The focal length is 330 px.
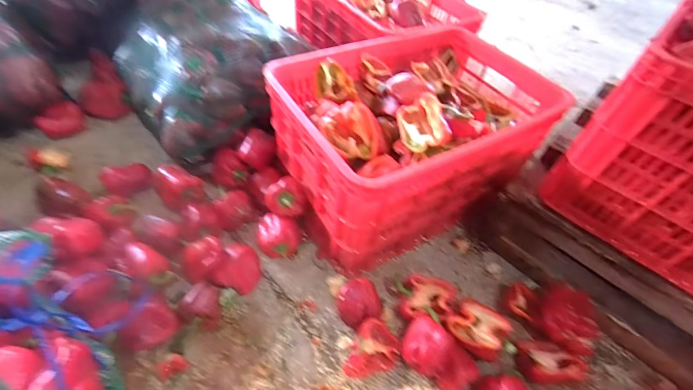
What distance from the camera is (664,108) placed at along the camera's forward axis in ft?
1.399

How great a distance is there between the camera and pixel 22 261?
16.02 inches

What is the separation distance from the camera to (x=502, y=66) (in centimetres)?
75.0

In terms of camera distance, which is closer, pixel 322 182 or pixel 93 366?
pixel 93 366

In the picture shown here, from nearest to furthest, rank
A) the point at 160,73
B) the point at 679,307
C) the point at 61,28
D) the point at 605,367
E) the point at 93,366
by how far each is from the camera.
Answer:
1. the point at 93,366
2. the point at 679,307
3. the point at 605,367
4. the point at 160,73
5. the point at 61,28

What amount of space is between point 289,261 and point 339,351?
0.645 ft

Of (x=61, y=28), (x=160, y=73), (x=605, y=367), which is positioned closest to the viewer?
(x=605, y=367)

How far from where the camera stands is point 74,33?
0.978 m

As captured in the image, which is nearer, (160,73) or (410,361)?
(410,361)

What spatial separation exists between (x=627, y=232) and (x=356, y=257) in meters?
0.456

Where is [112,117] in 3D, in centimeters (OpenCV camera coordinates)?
(-63.6, -21.1, 90.5)

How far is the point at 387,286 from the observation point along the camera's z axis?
0.677 metres

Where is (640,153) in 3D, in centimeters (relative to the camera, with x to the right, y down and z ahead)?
(41.9, -5.9, 47.3)

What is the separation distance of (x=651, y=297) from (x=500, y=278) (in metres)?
0.238

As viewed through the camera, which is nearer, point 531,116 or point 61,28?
point 531,116

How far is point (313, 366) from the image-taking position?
0.560m

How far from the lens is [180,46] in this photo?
28.67 inches

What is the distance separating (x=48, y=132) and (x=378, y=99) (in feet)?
2.648

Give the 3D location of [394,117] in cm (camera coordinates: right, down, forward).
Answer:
(9.0, -14.7, 63.1)

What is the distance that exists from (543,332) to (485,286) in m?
0.130

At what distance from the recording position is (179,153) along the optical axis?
0.728 meters

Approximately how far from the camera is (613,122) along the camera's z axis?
0.485m

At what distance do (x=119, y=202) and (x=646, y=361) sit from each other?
3.518ft
